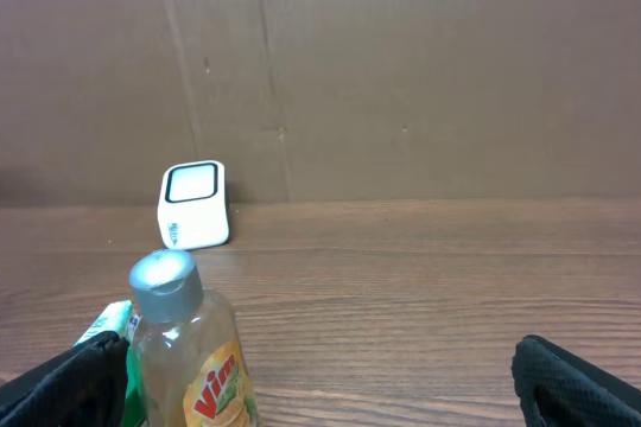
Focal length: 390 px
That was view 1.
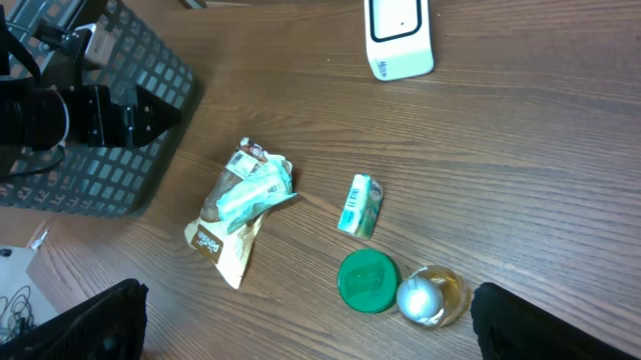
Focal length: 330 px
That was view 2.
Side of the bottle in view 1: left.
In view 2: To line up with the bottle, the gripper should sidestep right.
